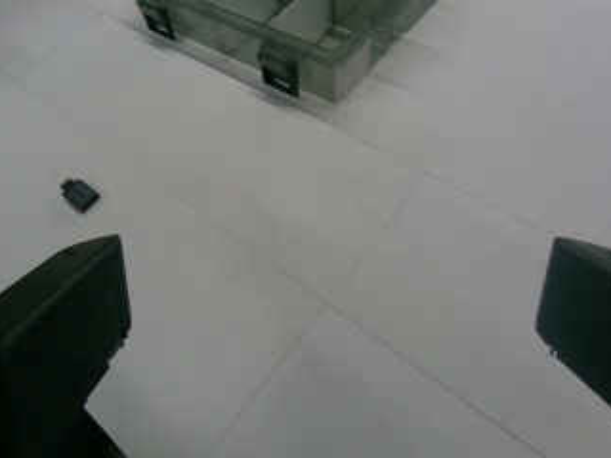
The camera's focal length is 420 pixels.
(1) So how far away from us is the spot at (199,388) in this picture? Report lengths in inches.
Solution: Depth: 7.5 inches.
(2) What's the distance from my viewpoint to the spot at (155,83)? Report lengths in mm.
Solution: Estimated at 293 millimetres.
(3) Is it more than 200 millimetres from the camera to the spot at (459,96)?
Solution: Yes.
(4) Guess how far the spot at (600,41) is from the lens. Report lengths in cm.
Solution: 26.5 centimetres from the camera.
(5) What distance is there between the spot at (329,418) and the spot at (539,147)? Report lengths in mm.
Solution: It comes to 182 millimetres.
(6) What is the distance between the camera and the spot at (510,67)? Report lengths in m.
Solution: Maybe 0.263 metres.
